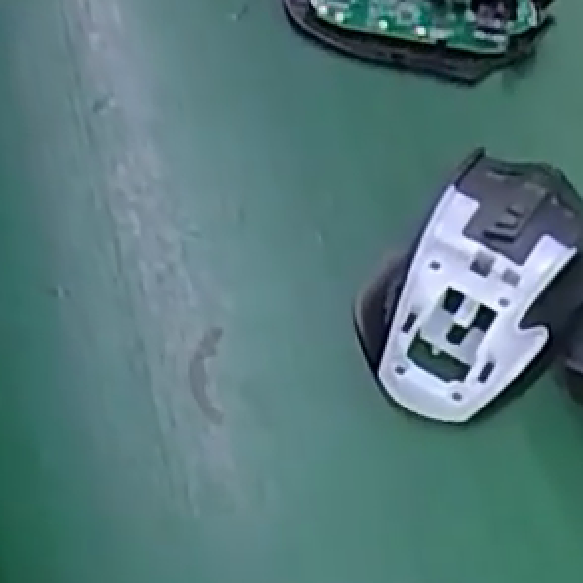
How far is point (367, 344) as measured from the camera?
41.7cm

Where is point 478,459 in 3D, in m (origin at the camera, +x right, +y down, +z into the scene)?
(0.070, 0.063, 0.416)

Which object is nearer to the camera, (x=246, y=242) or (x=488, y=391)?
(x=488, y=391)

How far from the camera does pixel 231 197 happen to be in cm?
47.0

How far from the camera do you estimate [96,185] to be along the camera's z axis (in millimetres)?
457

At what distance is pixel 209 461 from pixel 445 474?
8.8cm

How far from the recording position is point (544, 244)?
411mm

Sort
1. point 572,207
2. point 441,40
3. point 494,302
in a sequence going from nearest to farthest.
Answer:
point 494,302 < point 572,207 < point 441,40

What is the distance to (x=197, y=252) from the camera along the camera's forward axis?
0.44 metres

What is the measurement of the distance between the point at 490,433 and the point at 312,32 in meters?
0.20

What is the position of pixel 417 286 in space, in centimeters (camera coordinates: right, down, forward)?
(4.6, -0.2, 41.0)

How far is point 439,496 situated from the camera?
410 mm

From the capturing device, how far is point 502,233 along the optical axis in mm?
412

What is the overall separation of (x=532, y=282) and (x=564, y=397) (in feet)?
0.16

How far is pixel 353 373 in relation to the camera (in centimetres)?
41.6

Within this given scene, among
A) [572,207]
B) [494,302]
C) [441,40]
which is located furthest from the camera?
[441,40]

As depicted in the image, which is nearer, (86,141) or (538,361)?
(538,361)

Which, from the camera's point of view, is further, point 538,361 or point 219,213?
point 219,213

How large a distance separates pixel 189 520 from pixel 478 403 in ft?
0.38

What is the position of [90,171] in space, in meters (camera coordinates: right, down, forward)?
(-0.082, -0.049, 0.459)

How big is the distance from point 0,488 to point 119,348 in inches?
2.77

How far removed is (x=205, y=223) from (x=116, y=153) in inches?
1.98

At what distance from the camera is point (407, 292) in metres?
0.41
